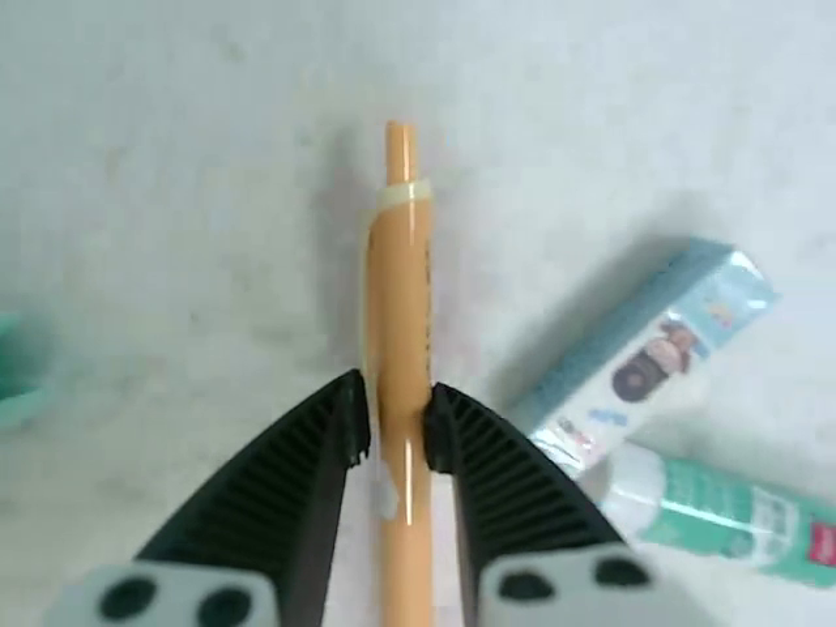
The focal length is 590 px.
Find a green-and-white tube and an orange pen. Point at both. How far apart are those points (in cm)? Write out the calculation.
Green-and-white tube: pixel (732, 516), depth ≈ 12.5 cm
Orange pen: pixel (399, 301), depth ≈ 11.5 cm
Difference across the image ≈ 8.4 cm
Depth difference = 12.5 - 11.5 = 1.0 cm
Total distance = √(difference across the image² + depth difference²) = √(8.4² + 1.0²) = 8.5 cm
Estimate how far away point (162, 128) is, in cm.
13.1
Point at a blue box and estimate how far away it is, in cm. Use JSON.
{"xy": [653, 359], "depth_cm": 11.6}
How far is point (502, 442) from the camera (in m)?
0.108
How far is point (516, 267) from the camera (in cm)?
13.8
